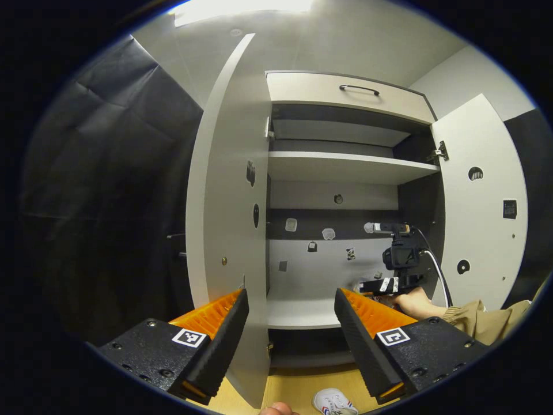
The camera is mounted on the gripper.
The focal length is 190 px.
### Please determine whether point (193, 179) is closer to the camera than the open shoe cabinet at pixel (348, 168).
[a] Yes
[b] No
a

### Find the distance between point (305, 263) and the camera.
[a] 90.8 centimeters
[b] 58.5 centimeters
b

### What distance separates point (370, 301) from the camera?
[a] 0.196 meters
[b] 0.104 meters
b

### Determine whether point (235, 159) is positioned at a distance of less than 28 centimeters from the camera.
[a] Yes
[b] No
a

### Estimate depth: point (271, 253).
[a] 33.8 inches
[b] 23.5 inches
b

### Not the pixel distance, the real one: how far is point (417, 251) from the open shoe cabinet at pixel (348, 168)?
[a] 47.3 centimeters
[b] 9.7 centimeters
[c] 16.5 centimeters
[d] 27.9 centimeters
d

